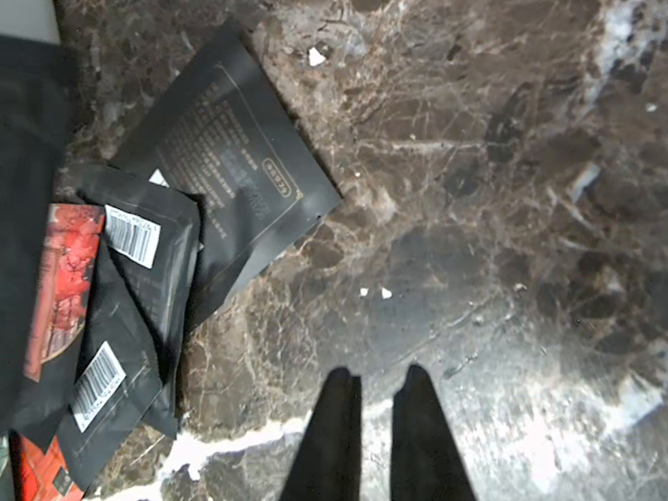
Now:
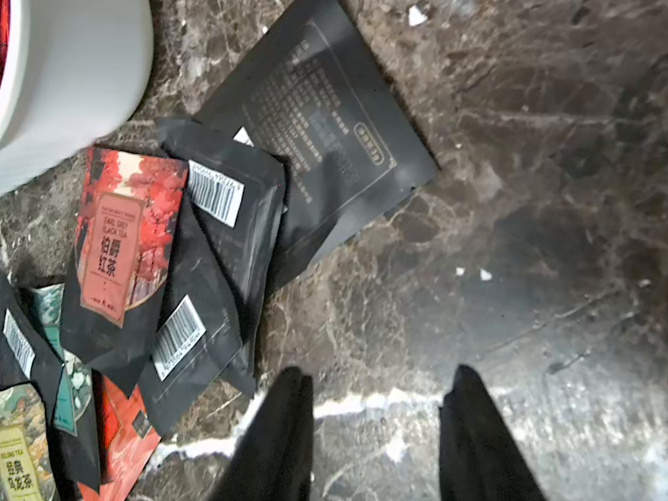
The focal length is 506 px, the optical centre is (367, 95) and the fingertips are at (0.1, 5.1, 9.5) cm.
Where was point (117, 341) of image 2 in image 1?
[33, 396]
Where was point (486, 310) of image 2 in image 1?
[388, 326]
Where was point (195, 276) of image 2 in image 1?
[114, 321]
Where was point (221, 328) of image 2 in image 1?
[141, 371]
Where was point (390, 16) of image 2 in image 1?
[292, 57]
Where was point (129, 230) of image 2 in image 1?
[45, 281]
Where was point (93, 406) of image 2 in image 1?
[10, 470]
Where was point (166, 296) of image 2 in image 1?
[84, 345]
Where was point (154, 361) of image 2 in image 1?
[74, 412]
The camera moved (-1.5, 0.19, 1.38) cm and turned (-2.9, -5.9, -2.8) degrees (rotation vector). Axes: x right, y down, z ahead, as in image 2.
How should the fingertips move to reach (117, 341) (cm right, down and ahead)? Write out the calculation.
In image 1: (33, 396)
Lens distortion: small
Without the rotation = (33, 396) rotated by (2.9, 5.9, 2.8) degrees = (99, 332)
Disparity in x = 99 − 117 = -18 px
Pixels from centre = 99 − 367 = -268 px
Depth = (focal length × move right − pixels from centre × move ahead) ÷ disparity = (506 × (-1.5) − (-268) × 1.38) ÷ (-18) = (-759 − (-369.84)) ÷ (-18) = -389.16 ÷ (-18) = 21.6 cm
Right of the camera ≈ -10.7 cm
Down from the camera ≈ 9.8 cm
From the fingertips = (right, down, depth) − fingertips = (-10.7, 9.8, 21.6) − (0.1, 5.1, 9.5) = (-10.8, 4.7, 12.1) cm
Is that point where the fingertips would close? no
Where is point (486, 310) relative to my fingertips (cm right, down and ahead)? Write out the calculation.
In image 1: (388, 326)
Lens distortion: small
Without the rotation = (388, 326) rotated by (2.9, 5.9, 2.8) degrees = (429, 299)
Disparity in x = 429 − 486 = -57 px
Pixels from centre = 429 − 367 = 62 px
Depth = (focal length × move right − pixels from centre × move ahead) ÷ disparity = (506 × (-1.5) − 62 × 1.38) ÷ (-57) = (-759 − 85.56) ÷ (-57) = -844.56 ÷ (-57) = 14.8 cm
Right of the camera ≈ 3.5 cm
Down from the camera ≈ 5.9 cm
From the fingertips = (right, down, depth) − fingertips = (3.5, 5.9, 14.8) − (0.1, 5.1, 9.5) = (3.4, 0.8, 5.3) cm
Is that point where the fingertips would close? no
